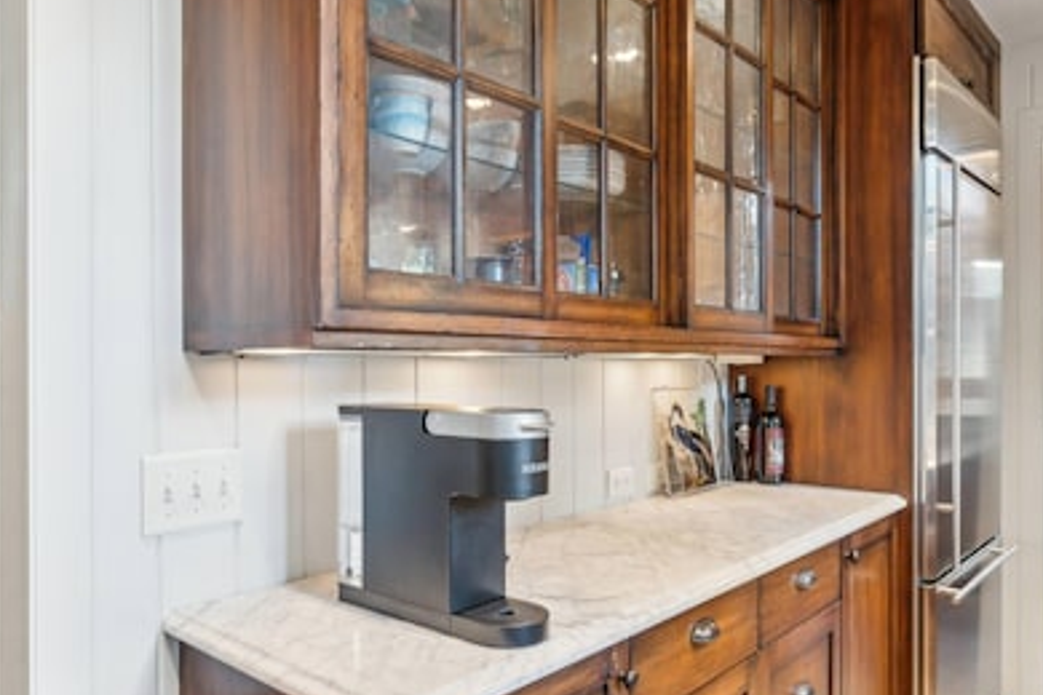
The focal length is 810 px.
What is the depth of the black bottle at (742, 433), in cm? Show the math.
Edge pixels: (742, 372), (742, 481)
True size ≈ 35.3 cm
Apparent size = 481 − 372 = 109 px
Distance from the camera = focal length × true size / apparent size = 810 × 35.3 / 109 = 262.3 cm
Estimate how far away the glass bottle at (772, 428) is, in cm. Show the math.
Edge pixels: (770, 384), (770, 483)
True size ≈ 31.5 cm
Apparent size = 483 − 384 = 99 px
Distance from the camera = focal length × true size / apparent size = 810 × 31.5 / 99 = 257.7 cm
